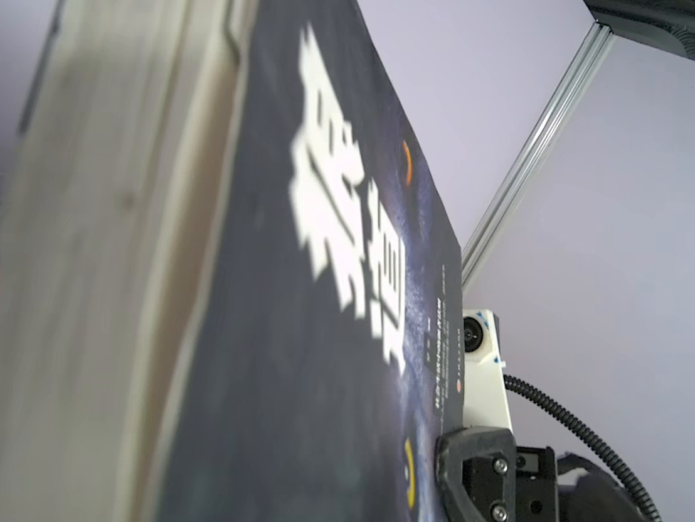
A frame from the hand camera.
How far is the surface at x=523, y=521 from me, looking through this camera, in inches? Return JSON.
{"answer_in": 8.1}
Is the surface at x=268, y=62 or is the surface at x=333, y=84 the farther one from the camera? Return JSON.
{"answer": "surface at x=333, y=84"}
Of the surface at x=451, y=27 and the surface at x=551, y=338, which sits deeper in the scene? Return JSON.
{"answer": "surface at x=551, y=338"}
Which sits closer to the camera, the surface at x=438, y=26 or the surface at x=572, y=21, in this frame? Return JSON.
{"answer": "surface at x=438, y=26"}
